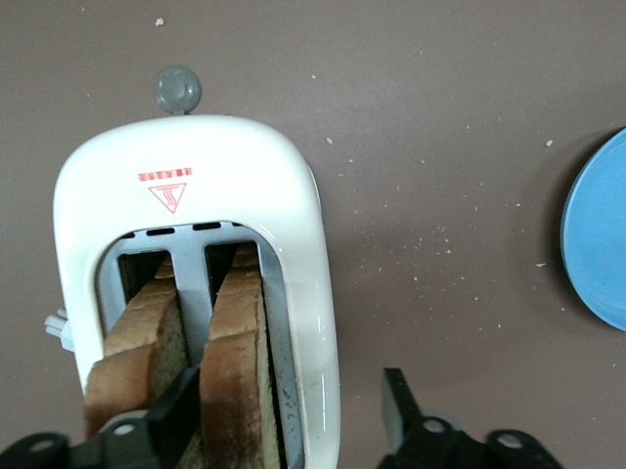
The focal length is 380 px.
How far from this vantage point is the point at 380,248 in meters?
0.343

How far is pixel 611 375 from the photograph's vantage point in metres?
0.370

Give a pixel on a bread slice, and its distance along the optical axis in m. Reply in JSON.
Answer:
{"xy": [236, 367], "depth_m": 0.125}

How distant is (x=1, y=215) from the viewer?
32.6 cm

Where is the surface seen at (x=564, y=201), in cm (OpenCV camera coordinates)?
(22.7, -3.4, 34.3)

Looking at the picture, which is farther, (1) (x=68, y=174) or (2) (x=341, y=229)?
(2) (x=341, y=229)

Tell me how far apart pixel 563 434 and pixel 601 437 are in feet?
0.125

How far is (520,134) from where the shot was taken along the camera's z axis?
1.092ft

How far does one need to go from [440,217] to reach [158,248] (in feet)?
0.815

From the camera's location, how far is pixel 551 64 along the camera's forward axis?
32.5 cm

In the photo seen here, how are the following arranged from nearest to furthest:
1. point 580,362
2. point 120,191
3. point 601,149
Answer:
1. point 120,191
2. point 601,149
3. point 580,362

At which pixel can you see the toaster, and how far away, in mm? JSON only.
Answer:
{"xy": [293, 254], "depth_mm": 178}

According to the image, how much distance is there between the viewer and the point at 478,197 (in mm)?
340

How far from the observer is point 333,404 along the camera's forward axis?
19.6 cm

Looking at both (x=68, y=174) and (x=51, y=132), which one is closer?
(x=68, y=174)

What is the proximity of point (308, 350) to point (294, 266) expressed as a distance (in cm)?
4.2

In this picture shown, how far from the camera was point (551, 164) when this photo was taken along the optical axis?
33.8cm

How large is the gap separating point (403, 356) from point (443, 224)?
130mm

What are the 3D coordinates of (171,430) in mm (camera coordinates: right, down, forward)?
(-48, 63, 124)
